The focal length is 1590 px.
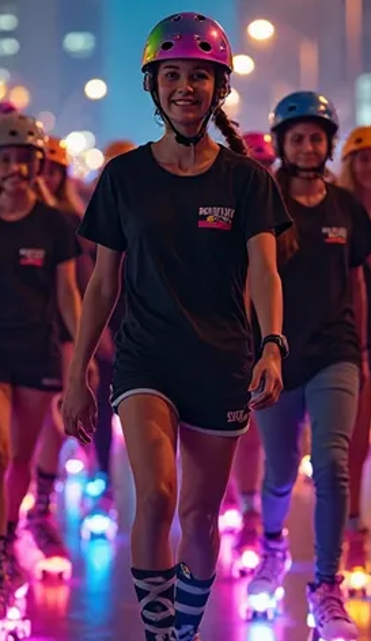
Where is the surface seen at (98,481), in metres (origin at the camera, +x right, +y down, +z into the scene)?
(-0.62, 1.14, 11.24)

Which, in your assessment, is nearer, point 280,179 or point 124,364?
point 124,364

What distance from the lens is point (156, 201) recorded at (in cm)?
544

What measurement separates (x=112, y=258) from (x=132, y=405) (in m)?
0.57

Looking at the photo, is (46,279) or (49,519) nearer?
(46,279)

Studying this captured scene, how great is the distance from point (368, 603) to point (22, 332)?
2250 mm

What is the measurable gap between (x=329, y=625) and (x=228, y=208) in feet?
6.75

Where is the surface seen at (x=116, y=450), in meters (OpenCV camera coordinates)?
(-0.70, 1.31, 16.05)

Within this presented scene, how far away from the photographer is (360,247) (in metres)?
7.37

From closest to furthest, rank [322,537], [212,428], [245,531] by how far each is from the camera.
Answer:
[212,428] → [322,537] → [245,531]

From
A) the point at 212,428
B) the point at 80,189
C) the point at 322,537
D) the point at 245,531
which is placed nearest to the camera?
the point at 212,428

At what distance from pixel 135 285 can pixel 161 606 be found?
1.10 m

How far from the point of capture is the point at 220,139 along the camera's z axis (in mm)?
6123

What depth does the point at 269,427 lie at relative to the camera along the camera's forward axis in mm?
7394

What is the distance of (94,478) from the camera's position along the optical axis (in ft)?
37.2

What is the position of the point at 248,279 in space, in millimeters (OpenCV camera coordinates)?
(222, -147, 5621)

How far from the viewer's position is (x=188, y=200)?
5.45 metres

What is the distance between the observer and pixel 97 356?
38.1 feet

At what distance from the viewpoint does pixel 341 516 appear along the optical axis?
22.5 feet

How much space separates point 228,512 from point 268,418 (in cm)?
339

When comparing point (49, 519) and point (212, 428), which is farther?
point (49, 519)

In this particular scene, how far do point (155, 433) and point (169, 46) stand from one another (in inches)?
52.6

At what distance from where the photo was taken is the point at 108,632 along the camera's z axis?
7410 millimetres
